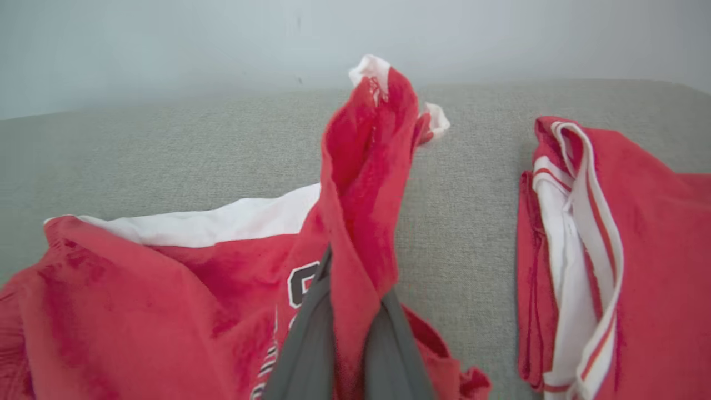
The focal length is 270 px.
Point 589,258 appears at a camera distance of 14 centimeters.
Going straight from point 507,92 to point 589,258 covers 16 centimeters.
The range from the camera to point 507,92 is 23 centimeters.
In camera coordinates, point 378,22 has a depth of 35 centimeters.
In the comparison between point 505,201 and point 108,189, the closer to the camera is point 505,201.
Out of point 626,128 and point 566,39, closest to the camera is point 626,128.
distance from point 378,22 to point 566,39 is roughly 24 centimeters
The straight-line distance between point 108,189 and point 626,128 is 45 centimeters.
